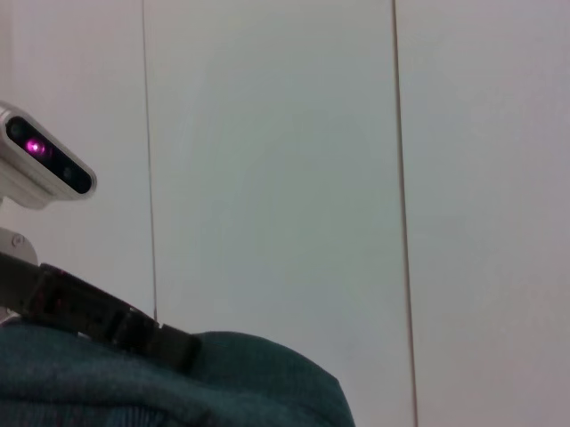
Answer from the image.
The distance from the camera to the spot at pixel 426,193 comes out to 17.8 inches.
The spot at pixel 391,21 sits 18.6 inches from the camera.
The spot at pixel 232,29 has a depth from the camera of 23.1 inches.
Between the spot at pixel 391,21 and the spot at pixel 426,193, the distance is 6.1 inches.
From the lens, the spot at pixel 501,348 is about 16.4 inches away.
The spot at pixel 435,357 and the spot at pixel 552,244 are 5.1 inches apart.
